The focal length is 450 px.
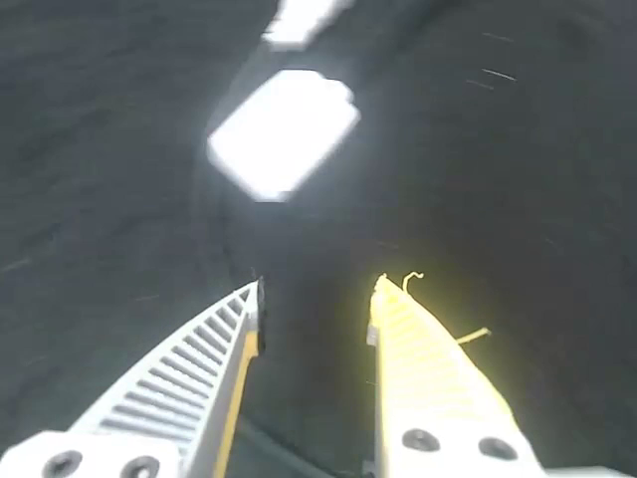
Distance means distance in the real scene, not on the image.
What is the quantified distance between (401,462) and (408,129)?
0.538 feet

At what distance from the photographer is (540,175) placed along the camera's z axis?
217 mm

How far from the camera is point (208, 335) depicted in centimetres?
10.6

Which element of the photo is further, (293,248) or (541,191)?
(541,191)

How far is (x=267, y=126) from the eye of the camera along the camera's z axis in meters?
0.173

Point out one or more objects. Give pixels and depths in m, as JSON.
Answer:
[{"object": "plug", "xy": [300, 20], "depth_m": 0.207}, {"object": "socket", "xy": [284, 134], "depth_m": 0.174}]

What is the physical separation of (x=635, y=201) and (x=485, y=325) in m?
0.107

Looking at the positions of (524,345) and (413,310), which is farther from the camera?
(524,345)

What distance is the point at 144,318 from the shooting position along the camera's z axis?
0.169 metres

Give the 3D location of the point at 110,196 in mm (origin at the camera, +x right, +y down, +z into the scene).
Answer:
(-76, -14, 175)

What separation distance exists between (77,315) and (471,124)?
18.8cm

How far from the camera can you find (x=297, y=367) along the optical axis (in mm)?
176

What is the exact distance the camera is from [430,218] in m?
0.201

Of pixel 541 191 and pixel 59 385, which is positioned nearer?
pixel 59 385

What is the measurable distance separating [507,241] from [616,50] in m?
0.135

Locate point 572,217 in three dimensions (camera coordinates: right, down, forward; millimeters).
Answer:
(126, -8, 215)

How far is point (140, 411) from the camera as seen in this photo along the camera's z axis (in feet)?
0.272

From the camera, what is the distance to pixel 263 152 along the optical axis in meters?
0.171
